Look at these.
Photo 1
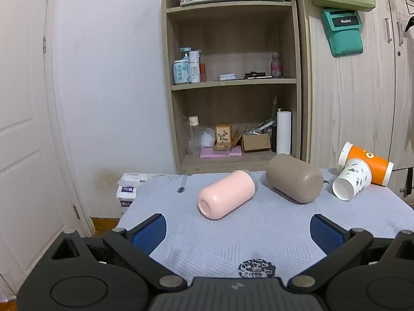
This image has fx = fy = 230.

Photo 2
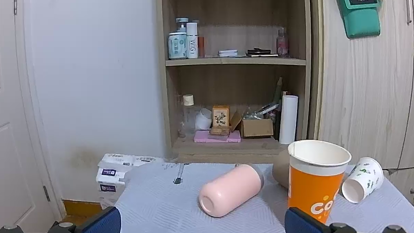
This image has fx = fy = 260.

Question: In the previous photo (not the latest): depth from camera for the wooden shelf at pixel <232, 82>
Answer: Maybe 778 mm.

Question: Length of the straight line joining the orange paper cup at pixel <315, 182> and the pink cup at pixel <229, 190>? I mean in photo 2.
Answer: Looks like 148 mm.

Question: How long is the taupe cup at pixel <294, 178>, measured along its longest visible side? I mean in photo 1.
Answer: Maybe 123 mm.

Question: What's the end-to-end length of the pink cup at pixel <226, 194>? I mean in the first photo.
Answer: Estimated 122 mm.

